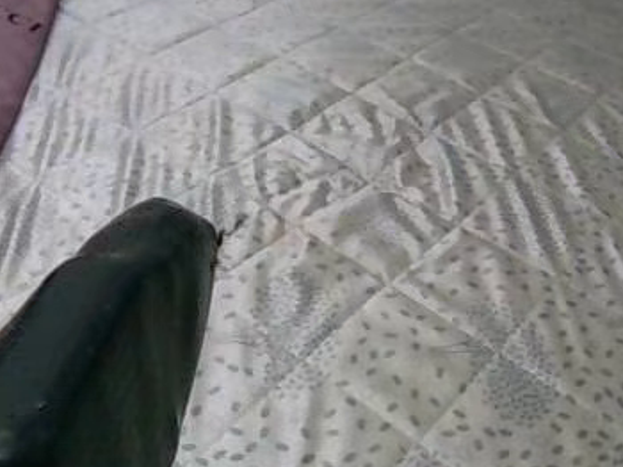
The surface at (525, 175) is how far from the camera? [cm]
That's 64.6 cm.
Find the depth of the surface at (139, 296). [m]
Its depth is about 0.076 m.
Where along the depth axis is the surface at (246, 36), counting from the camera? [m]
Its depth is about 0.793 m.
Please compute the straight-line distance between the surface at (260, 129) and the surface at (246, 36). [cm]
Just about 16.6 cm.
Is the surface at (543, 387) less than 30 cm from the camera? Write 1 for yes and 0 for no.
0
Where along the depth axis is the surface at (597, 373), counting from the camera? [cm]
It's roughly 49.5 cm from the lens.
